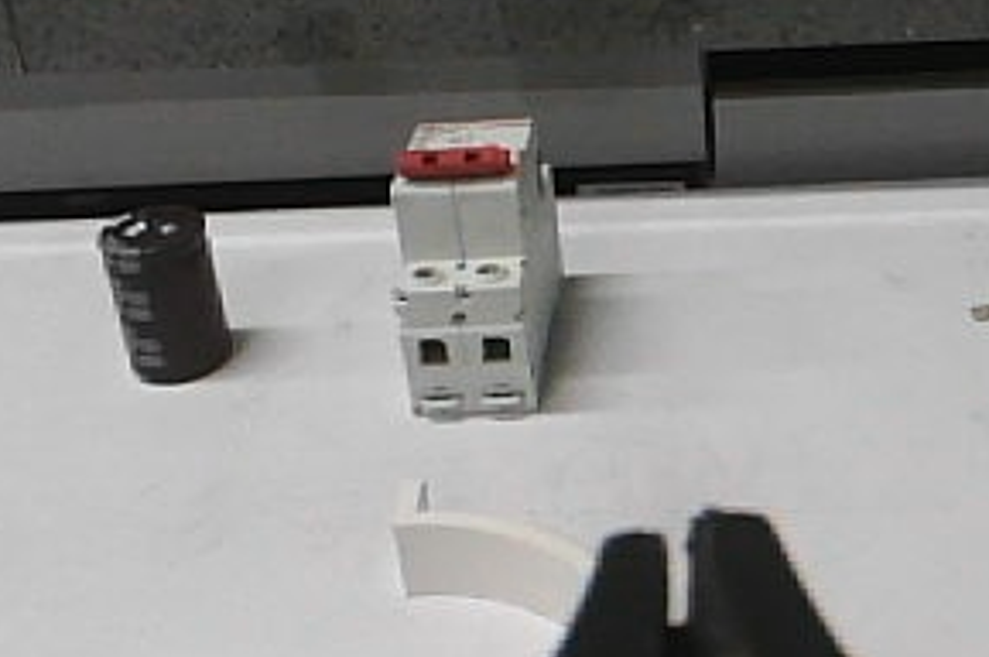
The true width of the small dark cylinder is 2.7 centimetres.
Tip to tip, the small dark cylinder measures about 5.2 centimetres.
